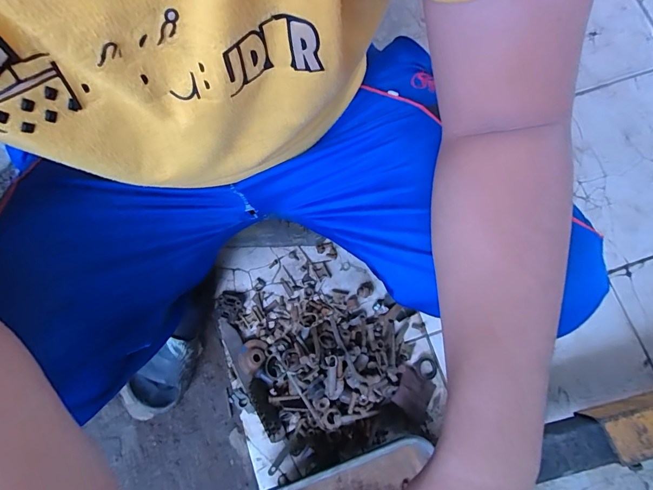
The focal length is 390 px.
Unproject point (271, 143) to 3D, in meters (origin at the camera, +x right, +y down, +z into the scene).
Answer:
(-0.045, -0.083, 0.316)

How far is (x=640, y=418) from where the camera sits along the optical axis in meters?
0.597

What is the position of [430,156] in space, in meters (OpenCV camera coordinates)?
(0.098, -0.083, 0.364)

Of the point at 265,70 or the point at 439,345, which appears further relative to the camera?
the point at 439,345

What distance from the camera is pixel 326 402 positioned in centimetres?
70.7

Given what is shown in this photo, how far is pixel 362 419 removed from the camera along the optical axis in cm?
72.6

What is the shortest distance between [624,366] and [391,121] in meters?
0.756

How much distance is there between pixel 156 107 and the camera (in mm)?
248

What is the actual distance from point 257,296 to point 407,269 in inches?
19.03

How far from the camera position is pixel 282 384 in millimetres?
743

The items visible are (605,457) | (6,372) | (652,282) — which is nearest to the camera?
(6,372)

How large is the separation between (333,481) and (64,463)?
1.947 ft

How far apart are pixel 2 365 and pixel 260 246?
0.573 meters

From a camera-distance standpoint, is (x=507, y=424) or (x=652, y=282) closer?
(x=507, y=424)

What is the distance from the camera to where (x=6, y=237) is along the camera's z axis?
0.344 metres

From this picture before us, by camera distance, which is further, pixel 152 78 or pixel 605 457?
pixel 605 457

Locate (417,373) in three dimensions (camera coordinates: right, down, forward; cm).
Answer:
(17.8, 25.2, 75.7)

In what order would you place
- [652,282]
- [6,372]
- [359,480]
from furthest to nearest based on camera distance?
1. [652,282]
2. [359,480]
3. [6,372]

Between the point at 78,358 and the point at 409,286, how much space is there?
31.7cm

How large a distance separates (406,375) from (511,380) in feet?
1.760

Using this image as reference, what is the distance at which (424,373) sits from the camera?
0.765 m

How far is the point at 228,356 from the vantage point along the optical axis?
30.55 inches

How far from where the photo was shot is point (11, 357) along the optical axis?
0.894 feet
